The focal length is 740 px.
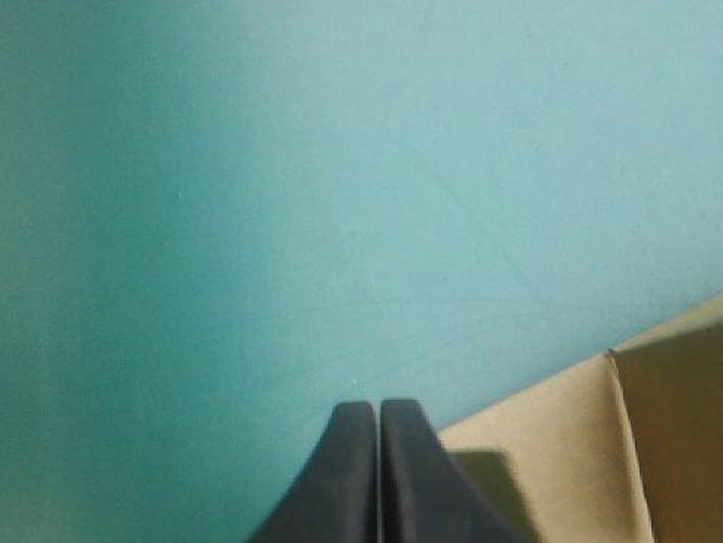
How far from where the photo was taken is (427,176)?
15.39 inches

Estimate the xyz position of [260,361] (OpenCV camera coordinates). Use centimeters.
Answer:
(-4.8, 4.3, 35.3)

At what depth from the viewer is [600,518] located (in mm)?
345

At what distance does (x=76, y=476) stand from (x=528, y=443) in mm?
206

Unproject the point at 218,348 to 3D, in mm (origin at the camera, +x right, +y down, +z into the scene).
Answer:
(-68, 37, 352)

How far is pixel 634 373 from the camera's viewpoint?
35.2 cm

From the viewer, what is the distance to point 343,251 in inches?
14.70

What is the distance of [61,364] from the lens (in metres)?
0.342

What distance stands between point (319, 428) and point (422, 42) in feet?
0.726

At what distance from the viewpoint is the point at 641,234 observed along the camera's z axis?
39.3cm

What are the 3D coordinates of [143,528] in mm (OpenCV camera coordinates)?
(-95, 112, 327)

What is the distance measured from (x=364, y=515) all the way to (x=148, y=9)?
1.227 ft

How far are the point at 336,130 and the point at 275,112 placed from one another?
0.110 feet

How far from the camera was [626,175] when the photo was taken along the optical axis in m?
0.402

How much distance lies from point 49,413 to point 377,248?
0.171m

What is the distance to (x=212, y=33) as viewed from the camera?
0.400m

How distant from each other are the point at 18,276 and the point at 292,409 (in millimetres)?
143

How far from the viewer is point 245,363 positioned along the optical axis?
0.352 m
